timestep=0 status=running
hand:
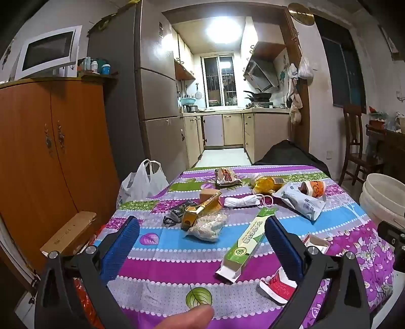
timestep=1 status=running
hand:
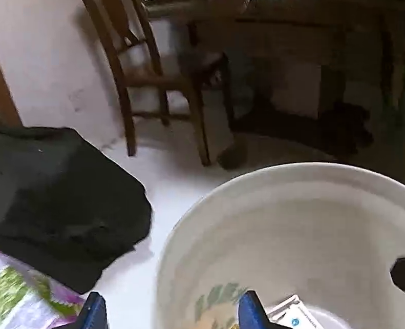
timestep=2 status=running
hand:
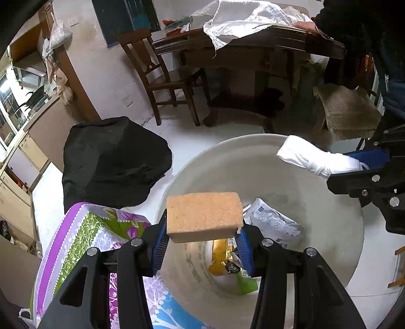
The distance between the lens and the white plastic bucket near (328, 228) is 0.167 meters.
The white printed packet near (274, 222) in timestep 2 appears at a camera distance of 0.276 meters.
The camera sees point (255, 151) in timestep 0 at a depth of 1.710 meters.
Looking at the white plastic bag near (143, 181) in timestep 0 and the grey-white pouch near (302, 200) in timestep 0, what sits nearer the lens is the grey-white pouch.
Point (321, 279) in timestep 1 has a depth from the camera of 0.325 meters.
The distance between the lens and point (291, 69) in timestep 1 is 1.084 meters.
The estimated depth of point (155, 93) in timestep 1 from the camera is 1.715 meters.
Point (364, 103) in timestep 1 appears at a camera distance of 1.404 meters.
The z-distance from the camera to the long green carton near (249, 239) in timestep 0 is 0.233 meters.
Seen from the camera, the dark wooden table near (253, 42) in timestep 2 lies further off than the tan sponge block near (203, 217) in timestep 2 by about 0.242 meters.
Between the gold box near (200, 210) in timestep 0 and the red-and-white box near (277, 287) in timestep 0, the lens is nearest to the red-and-white box.
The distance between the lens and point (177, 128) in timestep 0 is 1.303 meters.
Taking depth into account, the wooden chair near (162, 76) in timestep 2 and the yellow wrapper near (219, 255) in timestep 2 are 1.389 meters apart.
